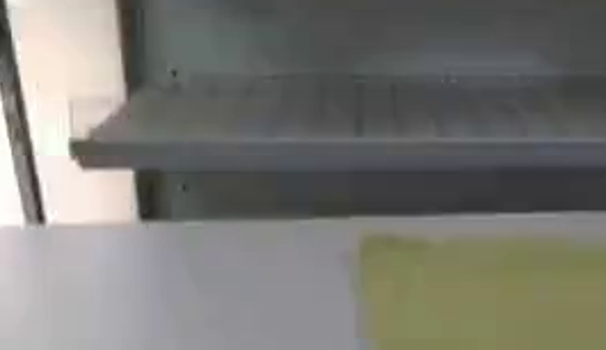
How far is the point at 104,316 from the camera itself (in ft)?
1.358

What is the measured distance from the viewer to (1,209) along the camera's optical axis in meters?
1.730

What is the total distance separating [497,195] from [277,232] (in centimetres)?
91.6

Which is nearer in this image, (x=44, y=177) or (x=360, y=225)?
(x=360, y=225)

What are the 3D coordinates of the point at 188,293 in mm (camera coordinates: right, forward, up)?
(-61, 435, -67)

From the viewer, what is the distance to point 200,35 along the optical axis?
4.423 ft

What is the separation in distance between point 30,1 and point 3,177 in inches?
14.65

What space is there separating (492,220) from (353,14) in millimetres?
853

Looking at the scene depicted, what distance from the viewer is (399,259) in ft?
1.508

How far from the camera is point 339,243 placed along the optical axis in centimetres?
49.4

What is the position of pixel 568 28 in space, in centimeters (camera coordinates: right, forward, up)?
(47.0, 130.8, 26.2)

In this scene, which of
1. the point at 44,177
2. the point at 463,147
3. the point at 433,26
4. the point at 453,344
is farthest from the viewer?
the point at 44,177

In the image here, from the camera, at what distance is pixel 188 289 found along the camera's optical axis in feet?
1.449

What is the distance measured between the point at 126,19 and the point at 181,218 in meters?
0.341

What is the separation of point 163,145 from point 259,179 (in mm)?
370

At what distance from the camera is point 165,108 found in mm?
1190

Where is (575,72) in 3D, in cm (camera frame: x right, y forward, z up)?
(49.2, 132.7, 19.0)

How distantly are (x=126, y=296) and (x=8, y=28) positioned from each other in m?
0.551

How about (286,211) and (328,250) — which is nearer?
(328,250)

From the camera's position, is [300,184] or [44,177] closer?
[300,184]

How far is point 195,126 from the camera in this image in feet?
3.573

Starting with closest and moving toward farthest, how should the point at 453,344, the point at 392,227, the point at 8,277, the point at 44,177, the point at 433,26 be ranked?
the point at 453,344, the point at 8,277, the point at 392,227, the point at 433,26, the point at 44,177

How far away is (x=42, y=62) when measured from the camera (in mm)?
1586
